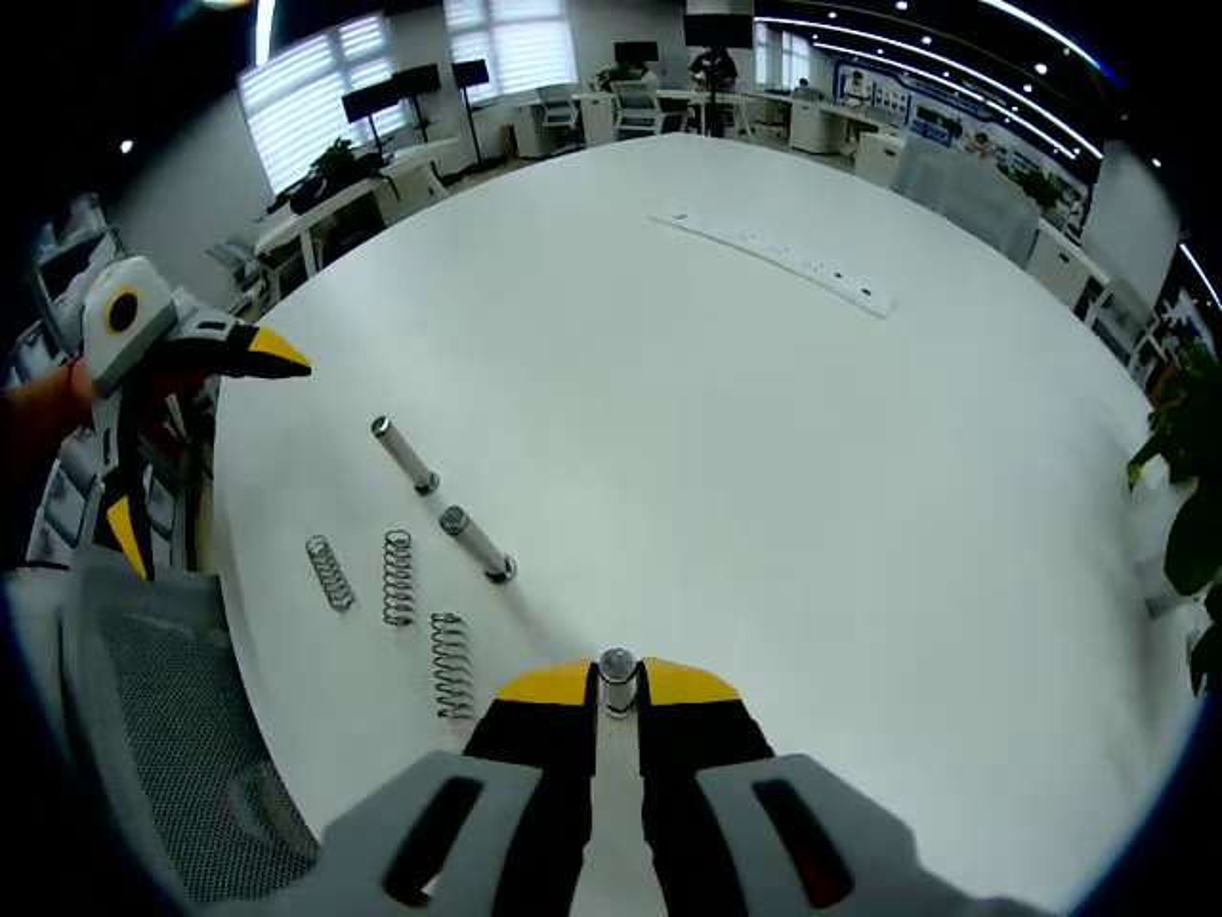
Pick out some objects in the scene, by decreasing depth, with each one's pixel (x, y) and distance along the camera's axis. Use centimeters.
white power strip: [751, 241], 37.4 cm
white desk: [781, 426], 23.3 cm
metal coil spring: [398, 581], 19.6 cm
metal coil spring: [331, 577], 19.6 cm
metal coil spring: [453, 686], 16.4 cm

